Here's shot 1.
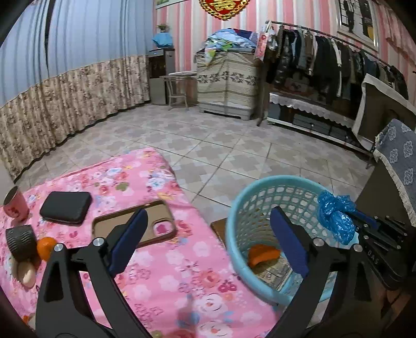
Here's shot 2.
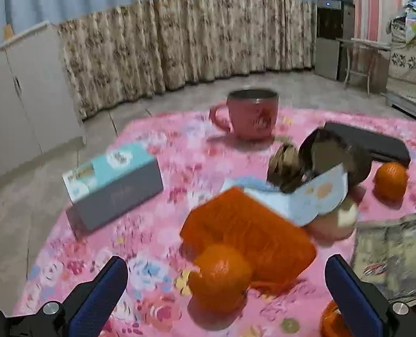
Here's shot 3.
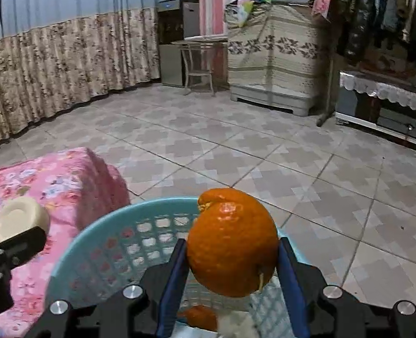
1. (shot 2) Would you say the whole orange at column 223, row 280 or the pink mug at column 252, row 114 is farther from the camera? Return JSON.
{"estimate": "pink mug"}
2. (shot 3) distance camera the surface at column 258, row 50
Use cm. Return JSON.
{"estimate_cm": 181.3}
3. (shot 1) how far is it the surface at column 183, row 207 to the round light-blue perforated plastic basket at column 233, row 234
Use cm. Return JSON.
{"estimate_cm": 10.7}
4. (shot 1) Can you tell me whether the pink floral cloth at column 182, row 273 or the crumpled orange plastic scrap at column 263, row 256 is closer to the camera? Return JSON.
{"estimate": "pink floral cloth"}
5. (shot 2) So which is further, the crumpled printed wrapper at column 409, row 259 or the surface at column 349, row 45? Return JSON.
{"estimate": "surface at column 349, row 45"}
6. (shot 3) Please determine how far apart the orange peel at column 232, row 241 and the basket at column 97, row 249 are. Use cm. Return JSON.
{"estimate_cm": 21.5}
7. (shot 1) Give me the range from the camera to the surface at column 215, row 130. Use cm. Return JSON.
{"estimate_cm": 168.8}
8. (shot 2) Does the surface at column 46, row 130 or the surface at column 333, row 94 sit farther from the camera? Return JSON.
{"estimate": "surface at column 333, row 94"}
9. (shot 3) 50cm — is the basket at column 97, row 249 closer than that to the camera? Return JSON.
{"estimate": true}
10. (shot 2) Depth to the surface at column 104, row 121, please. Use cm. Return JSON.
{"estimate_cm": 189.0}
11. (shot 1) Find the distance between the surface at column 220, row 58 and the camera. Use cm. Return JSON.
{"estimate_cm": 160.7}
